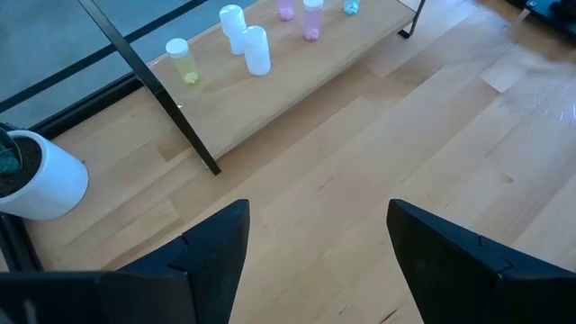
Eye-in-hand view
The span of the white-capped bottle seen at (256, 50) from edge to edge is 0.031 metres.
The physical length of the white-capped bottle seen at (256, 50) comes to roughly 0.063 metres.
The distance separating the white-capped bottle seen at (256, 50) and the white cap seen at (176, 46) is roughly 0.100 metres.
